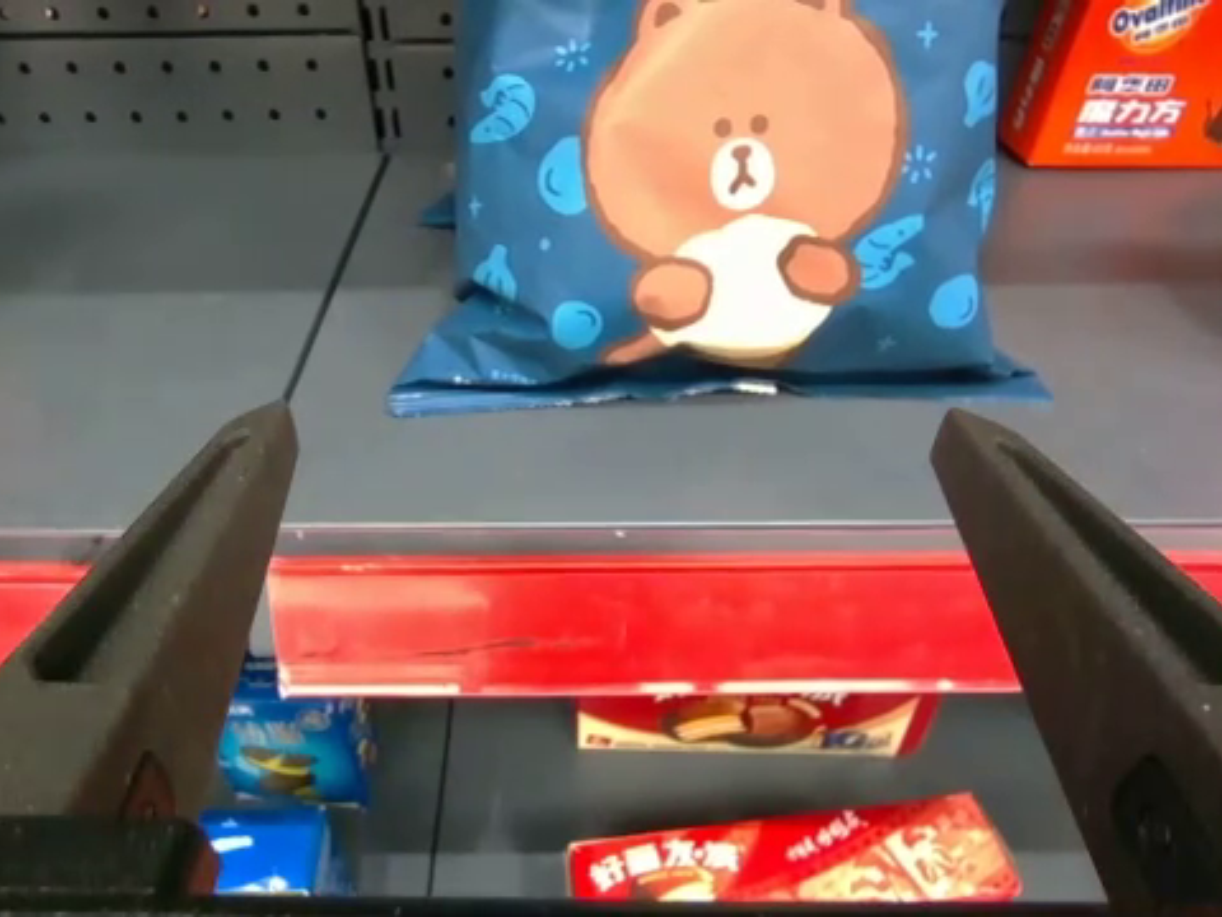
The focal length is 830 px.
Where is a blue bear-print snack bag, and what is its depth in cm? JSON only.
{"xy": [726, 154], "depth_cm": 25.6}
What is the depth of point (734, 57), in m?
0.25
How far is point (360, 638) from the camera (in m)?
0.24
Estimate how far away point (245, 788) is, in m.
0.56
